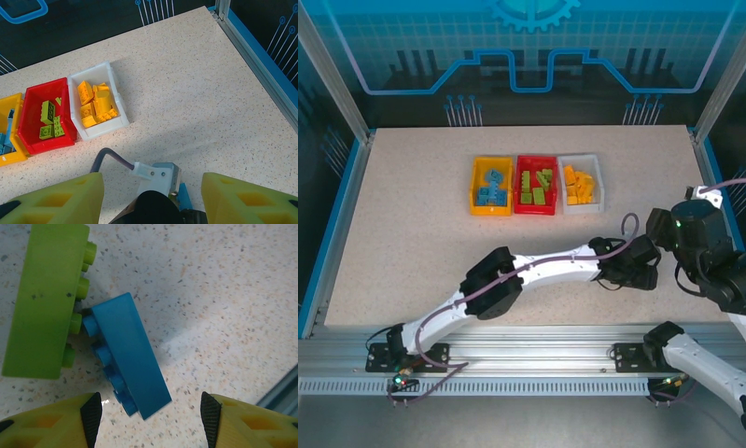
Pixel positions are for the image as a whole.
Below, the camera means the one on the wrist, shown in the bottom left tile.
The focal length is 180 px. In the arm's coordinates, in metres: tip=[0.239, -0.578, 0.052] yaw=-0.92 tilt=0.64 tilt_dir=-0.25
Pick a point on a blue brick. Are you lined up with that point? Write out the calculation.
Blue brick: at (128, 352)
Going straight down, the gripper lands at: (150, 401)
Error right in the image ≈ -0.012 m
Error up in the image ≈ 0.027 m
Image right, in the arm's axes = (cos(yaw), sin(yaw)) = (cos(-0.92), sin(-0.92)) = (0.606, -0.796)
Image up, in the arm's axes = (-sin(yaw), cos(yaw)) = (0.796, 0.606)
Move = error right × image right + error up × image up = -0.012 × (0.606, -0.796) + 0.027 × (0.796, 0.606) = (0.014, 0.026) m
Goal = tip + move = (0.239, -0.578) + (0.014, 0.026) = (0.253, -0.552) m
Distance to move = √(0.014² + 0.026²) = 0.030 m
Lined up (within 0.02 m)? 0.030 ≥ 0.02, so no
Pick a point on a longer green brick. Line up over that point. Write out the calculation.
Longer green brick: at (46, 303)
Going straight down, the gripper lands at: (150, 401)
Error right in the image ≈ -0.045 m
Error up in the image ≈ 0.048 m
Image right, in the arm's axes = (cos(yaw), sin(yaw)) = (cos(-0.92), sin(-0.92)) = (0.606, -0.796)
Image up, in the arm's axes = (-sin(yaw), cos(yaw)) = (0.796, 0.606)
Move = error right × image right + error up × image up = -0.045 × (0.606, -0.796) + 0.048 × (0.796, 0.606) = (0.011, 0.065) m
Goal = tip + move = (0.239, -0.578) + (0.011, 0.065) = (0.250, -0.513) m
Distance to move = √(0.011² + 0.065²) = 0.066 m
Already lined up (within 0.02 m)? 0.066 ≥ 0.02, so no
